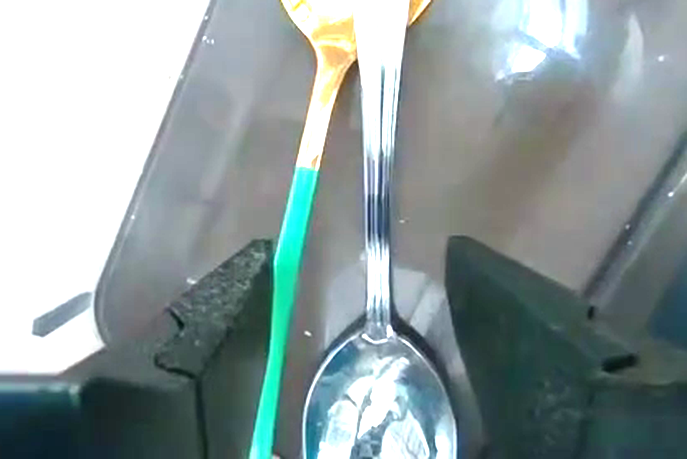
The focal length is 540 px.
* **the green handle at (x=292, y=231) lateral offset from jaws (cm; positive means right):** -1.5
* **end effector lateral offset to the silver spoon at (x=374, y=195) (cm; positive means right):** 0.6
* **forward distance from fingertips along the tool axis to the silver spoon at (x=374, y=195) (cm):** 2.8
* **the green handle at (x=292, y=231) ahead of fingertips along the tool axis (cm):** 3.3
